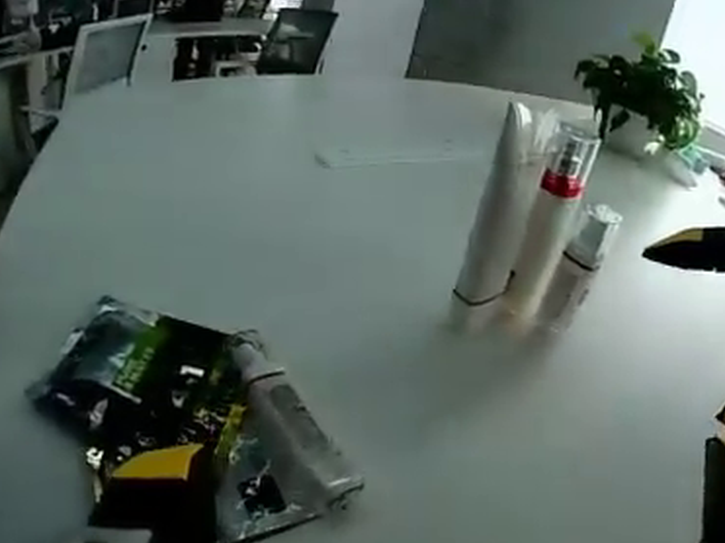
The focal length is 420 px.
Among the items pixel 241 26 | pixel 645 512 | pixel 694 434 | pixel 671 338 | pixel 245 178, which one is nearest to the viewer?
pixel 645 512

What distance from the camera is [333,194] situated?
485 millimetres

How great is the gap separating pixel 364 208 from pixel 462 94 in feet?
2.76

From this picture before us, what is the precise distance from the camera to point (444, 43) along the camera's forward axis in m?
3.32

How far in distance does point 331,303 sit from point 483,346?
0.13 meters

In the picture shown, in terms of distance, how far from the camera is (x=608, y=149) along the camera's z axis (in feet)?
3.05

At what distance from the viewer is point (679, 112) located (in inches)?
31.06

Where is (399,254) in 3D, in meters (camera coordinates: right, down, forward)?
(0.036, -0.016, 0.398)

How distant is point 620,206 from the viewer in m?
0.60

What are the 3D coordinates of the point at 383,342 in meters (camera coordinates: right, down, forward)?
(0.015, 0.053, 0.303)

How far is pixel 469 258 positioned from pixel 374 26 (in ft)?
9.47

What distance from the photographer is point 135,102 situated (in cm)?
72.9

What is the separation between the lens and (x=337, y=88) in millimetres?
944

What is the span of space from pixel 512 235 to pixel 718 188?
1207 mm

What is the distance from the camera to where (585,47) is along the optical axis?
2.22 m

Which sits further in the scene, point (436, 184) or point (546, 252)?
point (436, 184)

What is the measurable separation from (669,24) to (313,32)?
84.47 inches

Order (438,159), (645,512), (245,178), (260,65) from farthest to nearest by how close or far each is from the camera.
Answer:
(260,65), (438,159), (245,178), (645,512)

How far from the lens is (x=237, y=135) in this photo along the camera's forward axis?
2.004ft

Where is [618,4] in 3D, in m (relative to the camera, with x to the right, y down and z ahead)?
(1.572, -1.795, 1.905)

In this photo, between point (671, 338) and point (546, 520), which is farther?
point (671, 338)

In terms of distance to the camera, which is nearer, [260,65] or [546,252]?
[546,252]

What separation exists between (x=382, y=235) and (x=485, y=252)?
165mm
